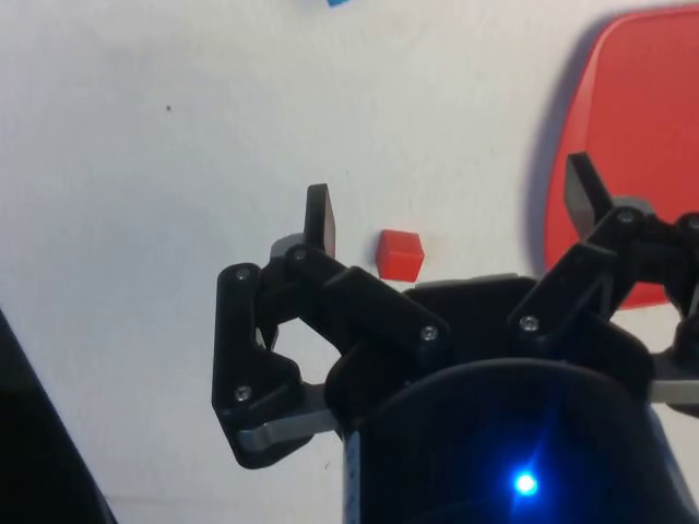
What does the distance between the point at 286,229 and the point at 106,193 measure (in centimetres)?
13.1

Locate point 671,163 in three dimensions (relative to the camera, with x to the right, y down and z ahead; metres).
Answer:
(0.245, -0.085, 0.515)

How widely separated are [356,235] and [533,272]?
0.161m

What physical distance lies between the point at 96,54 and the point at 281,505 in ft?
1.647

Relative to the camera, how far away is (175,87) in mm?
435

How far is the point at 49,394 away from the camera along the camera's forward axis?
0.584 meters

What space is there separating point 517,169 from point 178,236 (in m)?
0.261

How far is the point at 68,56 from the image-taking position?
16.34 inches

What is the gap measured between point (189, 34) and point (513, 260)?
1.011 ft

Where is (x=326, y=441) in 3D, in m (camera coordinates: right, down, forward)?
(-0.026, 0.169, 0.668)

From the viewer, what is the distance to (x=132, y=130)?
1.473 feet

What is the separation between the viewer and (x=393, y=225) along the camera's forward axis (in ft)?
1.708

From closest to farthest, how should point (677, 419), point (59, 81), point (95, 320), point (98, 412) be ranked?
point (59, 81)
point (95, 320)
point (98, 412)
point (677, 419)

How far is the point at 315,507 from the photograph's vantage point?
73.3 centimetres

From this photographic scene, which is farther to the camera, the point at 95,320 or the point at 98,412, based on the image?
the point at 98,412

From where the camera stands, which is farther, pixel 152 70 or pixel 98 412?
pixel 98 412

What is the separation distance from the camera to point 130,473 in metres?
0.660

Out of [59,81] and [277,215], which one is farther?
[277,215]

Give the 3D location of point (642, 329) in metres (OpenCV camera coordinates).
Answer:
(0.272, 0.052, 0.626)

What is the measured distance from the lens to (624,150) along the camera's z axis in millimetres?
503

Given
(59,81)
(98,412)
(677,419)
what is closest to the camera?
(59,81)

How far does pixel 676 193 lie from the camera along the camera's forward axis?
53.4 cm

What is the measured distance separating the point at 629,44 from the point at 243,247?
0.310m
